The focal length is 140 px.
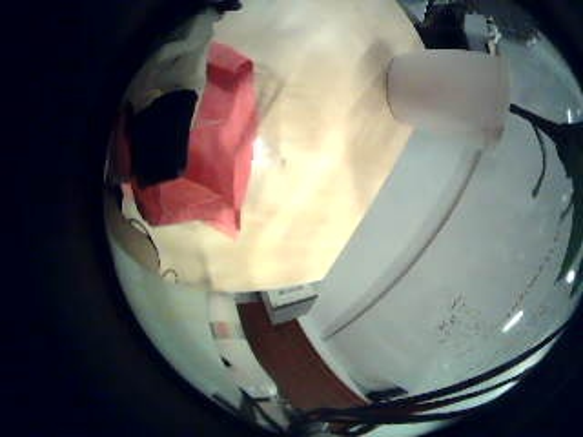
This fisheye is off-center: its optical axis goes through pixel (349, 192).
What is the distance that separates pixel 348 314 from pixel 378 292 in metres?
0.373

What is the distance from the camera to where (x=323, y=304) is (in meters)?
1.010

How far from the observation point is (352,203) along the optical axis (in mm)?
324

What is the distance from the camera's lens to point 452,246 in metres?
0.545

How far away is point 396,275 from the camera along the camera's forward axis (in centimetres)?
70.1

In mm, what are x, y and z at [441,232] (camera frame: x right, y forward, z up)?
(463, 591, -200)

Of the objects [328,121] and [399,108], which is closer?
[328,121]

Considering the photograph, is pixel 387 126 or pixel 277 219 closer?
pixel 277 219

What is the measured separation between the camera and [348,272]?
2.965ft

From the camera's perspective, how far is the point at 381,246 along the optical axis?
788 mm

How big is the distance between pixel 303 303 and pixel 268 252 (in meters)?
1.016

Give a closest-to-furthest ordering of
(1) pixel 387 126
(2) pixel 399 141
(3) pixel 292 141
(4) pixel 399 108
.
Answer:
(3) pixel 292 141
(4) pixel 399 108
(1) pixel 387 126
(2) pixel 399 141

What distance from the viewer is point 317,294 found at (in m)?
0.980

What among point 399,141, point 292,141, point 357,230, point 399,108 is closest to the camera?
point 292,141

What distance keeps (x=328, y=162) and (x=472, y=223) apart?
0.707 m

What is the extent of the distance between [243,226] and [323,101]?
0.765 feet

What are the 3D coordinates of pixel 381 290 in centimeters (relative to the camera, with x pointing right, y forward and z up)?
(20.1, 73.5, -61.9)

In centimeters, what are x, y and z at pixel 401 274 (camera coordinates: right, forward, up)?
(30.0, 68.6, -47.1)

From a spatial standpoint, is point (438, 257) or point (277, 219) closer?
point (277, 219)

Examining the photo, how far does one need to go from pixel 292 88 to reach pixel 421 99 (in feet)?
0.626

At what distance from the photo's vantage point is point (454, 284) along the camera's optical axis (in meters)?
0.493

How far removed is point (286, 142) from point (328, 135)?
0.067 metres

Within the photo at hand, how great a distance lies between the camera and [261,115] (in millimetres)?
135
